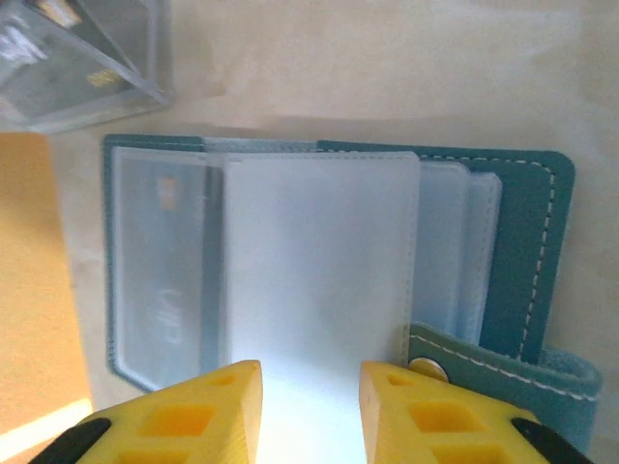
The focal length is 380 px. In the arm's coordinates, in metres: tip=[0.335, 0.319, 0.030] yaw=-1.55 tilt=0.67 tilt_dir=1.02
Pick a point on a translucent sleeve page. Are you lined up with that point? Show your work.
Translucent sleeve page: pixel (320, 261)
Spot straight below the gripper: (329, 367)
Offset right in the image: about -0.002 m
Offset up in the image: about 0.029 m
Image right, in the arm's axes = (cos(yaw), sin(yaw)) = (cos(-1.55), sin(-1.55)) = (0.021, -1.000)
Image up, in the arm's axes = (-sin(yaw), cos(yaw)) = (1.000, 0.021)
Move = offset right * image right + offset up * image up = -0.002 * (0.021, -1.000) + 0.029 * (1.000, 0.021) = (0.029, 0.003) m
New position = tip + move = (0.335, 0.319) + (0.029, 0.003) = (0.364, 0.322) m
Distance to move = sqrt(0.029^2 + 0.003^2) = 0.029 m
Lined up (within 0.02 m)? 0.029 >= 0.02, so no
